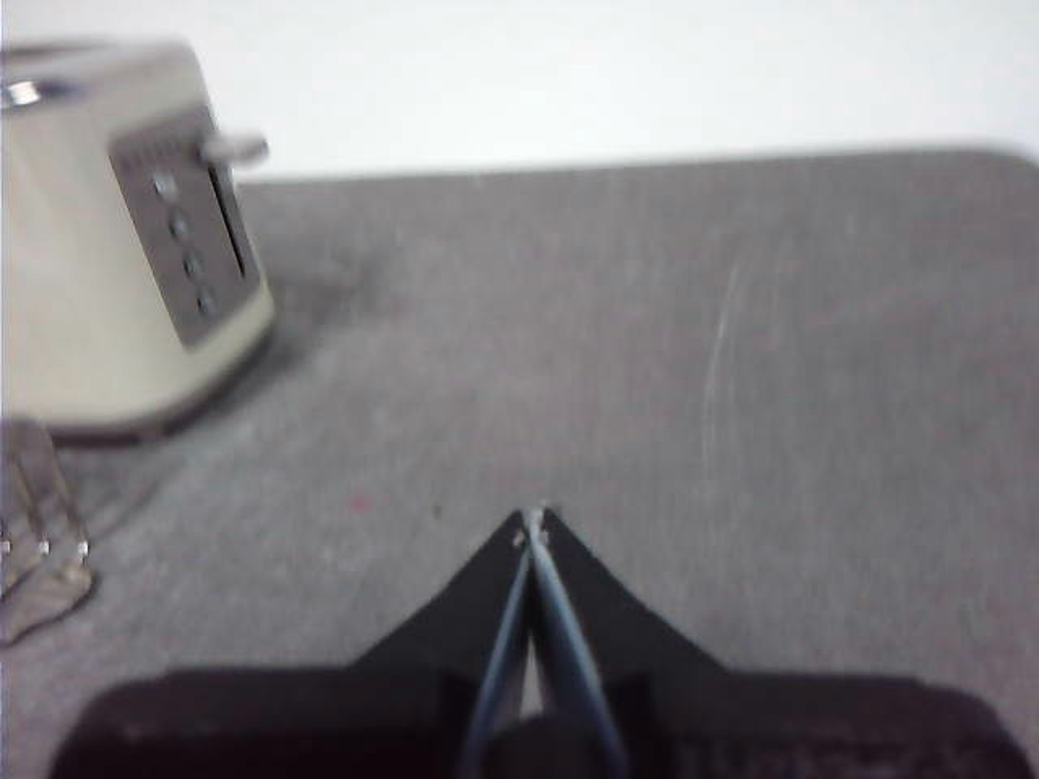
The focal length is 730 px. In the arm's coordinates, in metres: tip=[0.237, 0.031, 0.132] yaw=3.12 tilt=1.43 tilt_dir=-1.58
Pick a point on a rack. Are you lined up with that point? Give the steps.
Rack: at (36, 537)
Going straight down, the gripper lands: below the image
Offset right in the image ≈ -0.227 m
Offset up in the image ≈ 0.157 m
Image right, in the arm's axes = (cos(yaw), sin(yaw)) = (cos(3.12), sin(3.12)) = (-1.000, 0.022)
Image up, in the arm's axes = (-sin(yaw), cos(yaw)) = (-0.022, -1.000)
Move = offset right * image right + offset up * image up = -0.227 * (-1.000, 0.022) + 0.157 * (-0.022, -1.000) = (0.224, -0.162) m
New position = tip + move = (0.237, 0.031) + (0.224, -0.162) = (0.461, -0.131) m
Distance to move = sqrt(0.224^2 + (-0.162)^2) = 0.276 m
Lined up (within 0.02 m)? 0.276 >= 0.02, so no
